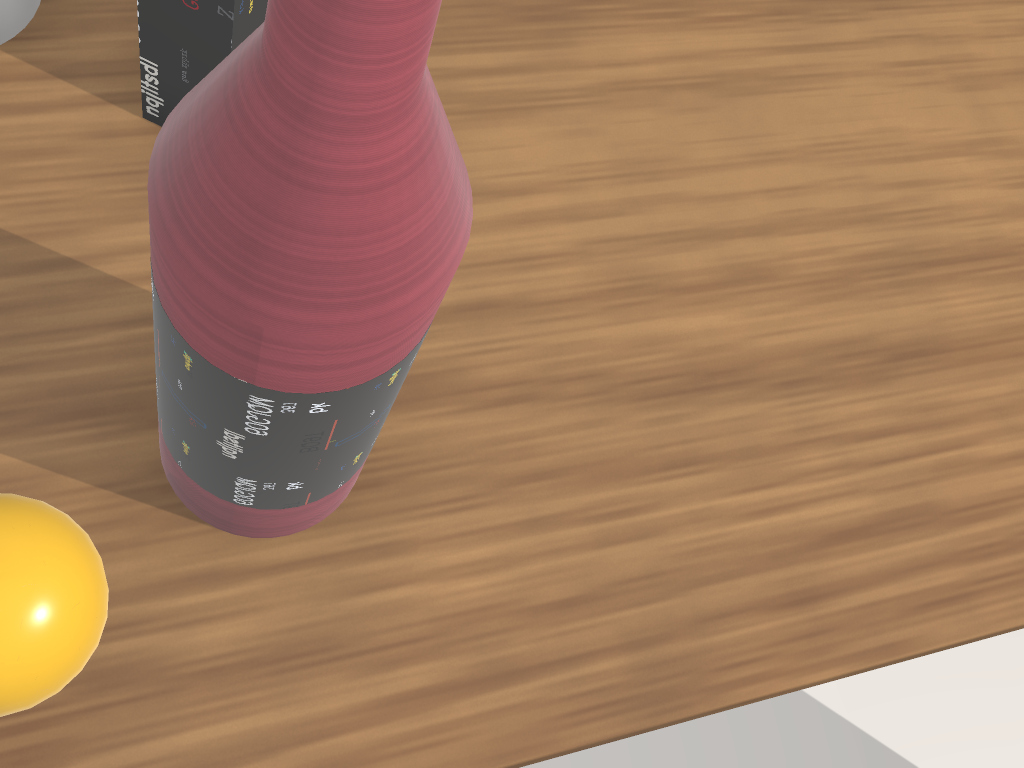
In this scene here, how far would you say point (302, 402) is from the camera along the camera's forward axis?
11.81 inches

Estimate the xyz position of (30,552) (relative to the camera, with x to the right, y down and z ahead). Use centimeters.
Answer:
(-14.4, 5.0, 34.8)

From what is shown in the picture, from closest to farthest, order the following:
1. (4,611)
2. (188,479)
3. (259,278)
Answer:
(259,278), (4,611), (188,479)

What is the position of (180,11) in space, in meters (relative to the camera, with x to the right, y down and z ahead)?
(-0.116, -0.130, 0.408)

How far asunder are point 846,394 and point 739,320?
58mm

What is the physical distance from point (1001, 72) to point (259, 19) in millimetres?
399

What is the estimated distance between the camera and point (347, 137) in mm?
226

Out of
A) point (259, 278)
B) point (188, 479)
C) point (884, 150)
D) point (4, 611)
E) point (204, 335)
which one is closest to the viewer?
point (259, 278)

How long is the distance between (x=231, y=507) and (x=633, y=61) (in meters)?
0.296

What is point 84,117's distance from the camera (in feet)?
1.547

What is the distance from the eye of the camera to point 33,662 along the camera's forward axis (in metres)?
0.344

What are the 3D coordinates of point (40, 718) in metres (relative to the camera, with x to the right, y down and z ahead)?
(-0.157, 0.111, 0.388)

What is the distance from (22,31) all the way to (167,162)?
272 millimetres

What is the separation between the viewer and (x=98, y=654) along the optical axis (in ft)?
1.311

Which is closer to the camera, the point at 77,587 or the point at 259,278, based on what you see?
the point at 259,278

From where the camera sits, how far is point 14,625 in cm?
34.0

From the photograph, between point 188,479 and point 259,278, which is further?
point 188,479

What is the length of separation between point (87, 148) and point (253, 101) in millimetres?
270

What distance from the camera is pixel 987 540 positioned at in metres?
0.509

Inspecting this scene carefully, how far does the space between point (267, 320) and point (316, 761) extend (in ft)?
0.680

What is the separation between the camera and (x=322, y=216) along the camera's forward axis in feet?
0.782

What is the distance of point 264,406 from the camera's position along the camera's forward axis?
0.303m

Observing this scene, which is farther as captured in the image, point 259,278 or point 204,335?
point 204,335
